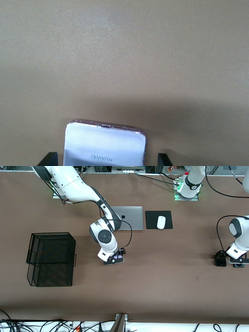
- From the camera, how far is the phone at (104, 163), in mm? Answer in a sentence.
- In this image, the depth of the phone at (104, 163) is roughly 155 mm.
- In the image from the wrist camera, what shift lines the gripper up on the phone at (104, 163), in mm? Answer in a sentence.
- Getting the TCP in line with the phone at (104, 163) takes 4 mm left and 1 mm down.
